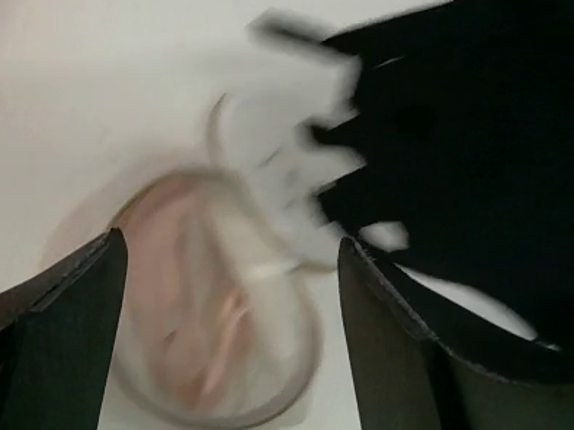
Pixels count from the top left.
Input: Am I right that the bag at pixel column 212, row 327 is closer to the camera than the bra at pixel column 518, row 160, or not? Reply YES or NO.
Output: NO.
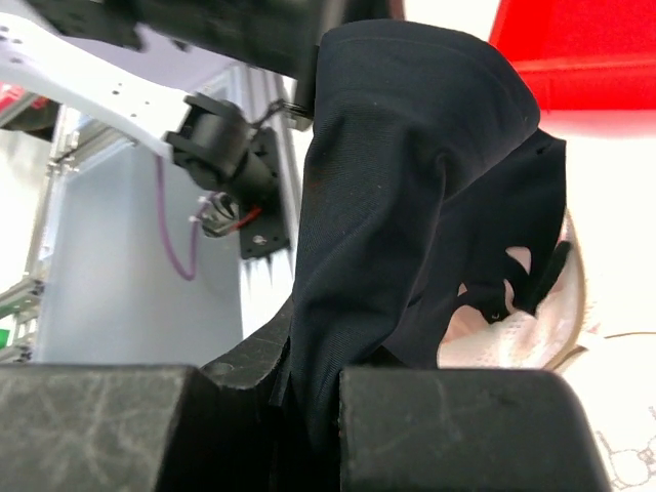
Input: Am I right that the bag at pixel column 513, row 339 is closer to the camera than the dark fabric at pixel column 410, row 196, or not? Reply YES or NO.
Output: NO.
